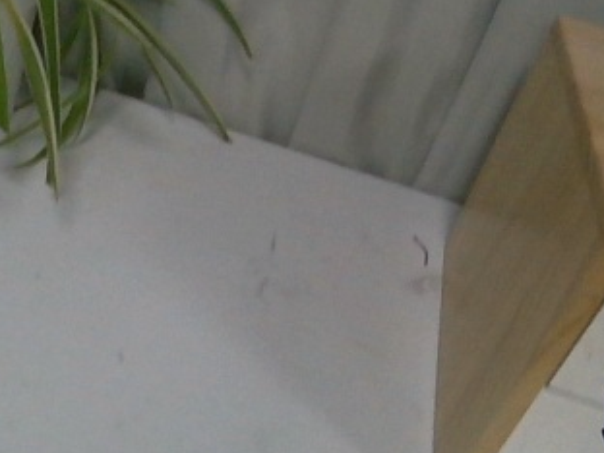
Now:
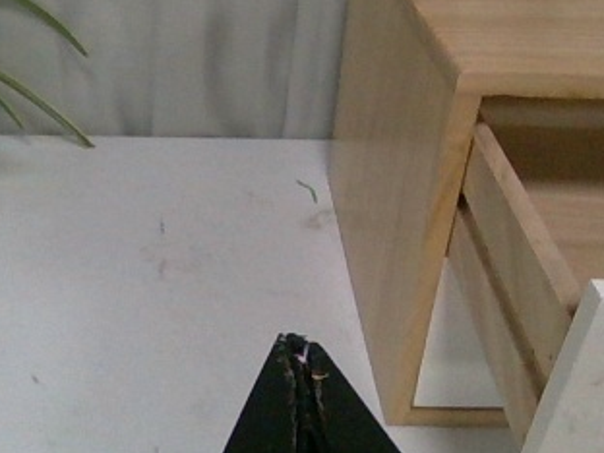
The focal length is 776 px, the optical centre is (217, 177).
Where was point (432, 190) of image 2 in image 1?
[550, 326]
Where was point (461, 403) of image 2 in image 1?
out of view
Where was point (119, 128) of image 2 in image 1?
[258, 131]
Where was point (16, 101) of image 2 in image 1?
[172, 79]
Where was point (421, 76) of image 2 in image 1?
[574, 209]
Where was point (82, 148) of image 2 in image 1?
[220, 140]
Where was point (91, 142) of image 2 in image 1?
[230, 137]
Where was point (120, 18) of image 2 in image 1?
[294, 32]
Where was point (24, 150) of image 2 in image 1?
[167, 126]
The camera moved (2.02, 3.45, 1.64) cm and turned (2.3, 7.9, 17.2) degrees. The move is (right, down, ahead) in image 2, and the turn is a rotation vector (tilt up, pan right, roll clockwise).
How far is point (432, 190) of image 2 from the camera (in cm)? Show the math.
Same point in image 1: (550, 326)
Lens distortion: small
Without the rotation = (550, 326) rotated by (-2.3, -7.9, -17.2) degrees = (464, 264)
Shift in y = 264 - 190 = 74 px
Pixels from centre = 264 - 177 = 87 px
Depth = (focal length * move down - pixels from centre * move ahead) / shift = (776 * 3.45 - 87 * 1.64) / 74 = (2677.2 - 142.68) / 74 = 2534.52 / 74 = 34.3 cm
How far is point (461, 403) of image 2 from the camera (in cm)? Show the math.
Same point in image 1: out of view, so can't triangulate
Estimated depth ~ 40.7 cm
